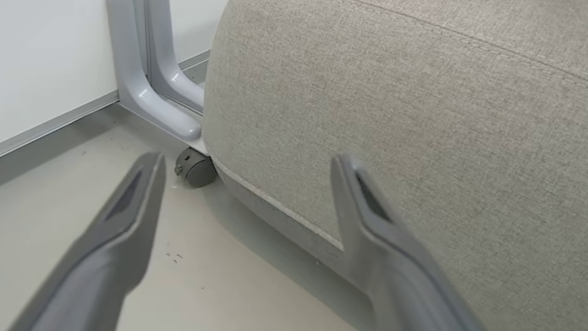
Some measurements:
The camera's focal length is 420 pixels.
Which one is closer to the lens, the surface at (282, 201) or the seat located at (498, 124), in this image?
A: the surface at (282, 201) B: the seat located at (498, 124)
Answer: B
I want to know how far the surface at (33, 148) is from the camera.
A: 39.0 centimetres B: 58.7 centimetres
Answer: B
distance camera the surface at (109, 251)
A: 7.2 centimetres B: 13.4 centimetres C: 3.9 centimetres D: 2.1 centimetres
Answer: A
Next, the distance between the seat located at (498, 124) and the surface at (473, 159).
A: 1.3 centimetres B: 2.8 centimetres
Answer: B
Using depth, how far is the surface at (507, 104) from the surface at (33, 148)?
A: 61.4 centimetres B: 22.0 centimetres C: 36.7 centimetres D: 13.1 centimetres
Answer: A
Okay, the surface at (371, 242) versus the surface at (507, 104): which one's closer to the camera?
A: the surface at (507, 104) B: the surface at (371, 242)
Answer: B
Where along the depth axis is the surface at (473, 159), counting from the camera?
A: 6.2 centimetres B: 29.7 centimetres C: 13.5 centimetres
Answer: B
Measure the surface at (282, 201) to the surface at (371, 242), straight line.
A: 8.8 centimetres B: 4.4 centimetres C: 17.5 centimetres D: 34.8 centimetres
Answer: D
